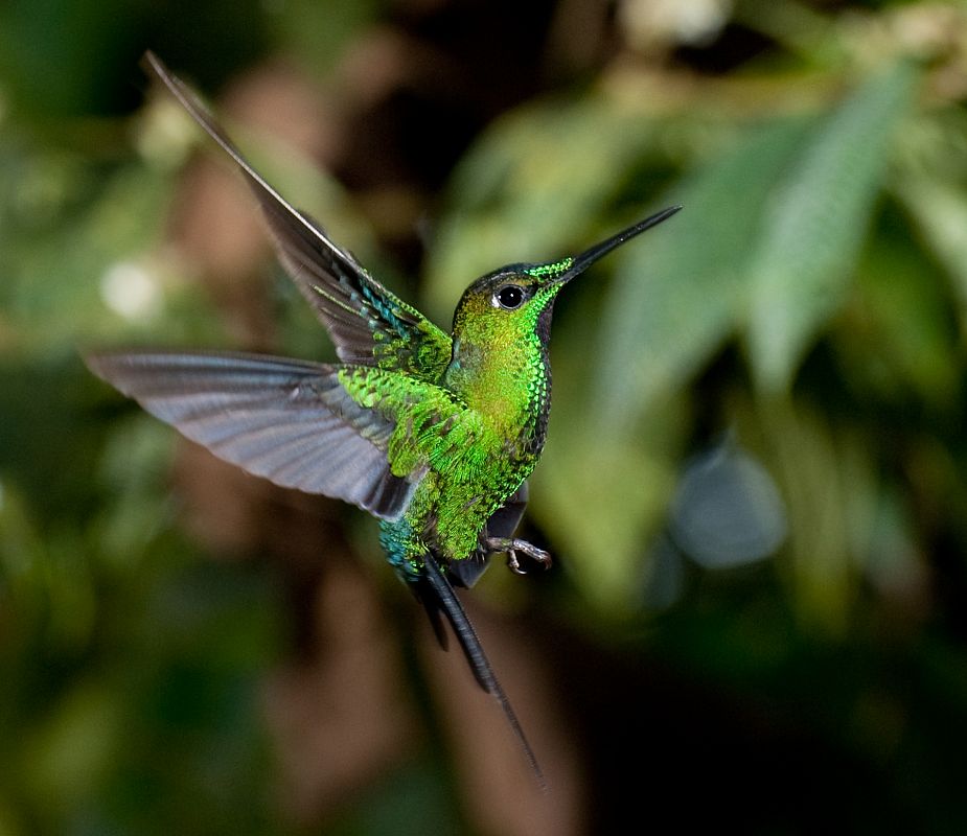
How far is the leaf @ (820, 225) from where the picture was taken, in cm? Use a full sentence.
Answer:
The leaf @ (820, 225) sits 40 centimetres from the camera.
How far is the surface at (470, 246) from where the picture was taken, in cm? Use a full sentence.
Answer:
The surface at (470, 246) sits 55 centimetres from the camera.
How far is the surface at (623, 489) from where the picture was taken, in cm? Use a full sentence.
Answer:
The surface at (623, 489) sits 56 centimetres from the camera.
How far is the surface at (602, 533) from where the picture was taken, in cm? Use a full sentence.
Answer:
The surface at (602, 533) sits 54 centimetres from the camera.
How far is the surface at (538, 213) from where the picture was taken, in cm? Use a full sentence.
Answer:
The surface at (538, 213) sits 54 centimetres from the camera.
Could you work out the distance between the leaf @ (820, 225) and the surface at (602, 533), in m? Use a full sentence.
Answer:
The leaf @ (820, 225) and the surface at (602, 533) sit about 0.16 metres from each other.
